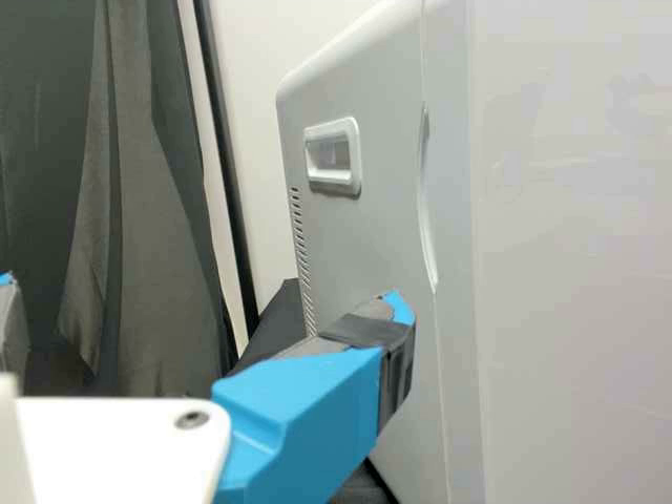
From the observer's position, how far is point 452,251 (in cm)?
23.0

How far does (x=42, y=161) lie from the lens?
122.6 cm

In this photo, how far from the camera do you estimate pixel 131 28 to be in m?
1.171

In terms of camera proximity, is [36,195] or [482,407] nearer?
[482,407]

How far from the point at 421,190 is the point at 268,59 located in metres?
1.107

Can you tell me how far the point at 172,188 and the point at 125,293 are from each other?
0.308 meters

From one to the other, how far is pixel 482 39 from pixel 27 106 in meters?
1.333

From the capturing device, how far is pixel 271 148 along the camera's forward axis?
1275mm

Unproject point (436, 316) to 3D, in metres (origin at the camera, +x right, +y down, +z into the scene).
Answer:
(0.056, 0.035, 0.257)

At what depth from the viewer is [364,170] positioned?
31.5 cm

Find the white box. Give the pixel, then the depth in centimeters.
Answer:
[504, 210], 21.0 centimeters

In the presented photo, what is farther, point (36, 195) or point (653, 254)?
point (36, 195)

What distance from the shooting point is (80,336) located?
128.0 centimetres

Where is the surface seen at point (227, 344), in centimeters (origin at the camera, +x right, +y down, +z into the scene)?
(-30.8, 26.5, 136.0)

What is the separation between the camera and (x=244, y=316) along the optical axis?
4.551 ft

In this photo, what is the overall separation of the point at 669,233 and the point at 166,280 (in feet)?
3.984

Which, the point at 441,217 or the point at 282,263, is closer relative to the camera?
the point at 441,217

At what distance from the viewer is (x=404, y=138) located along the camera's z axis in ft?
0.837
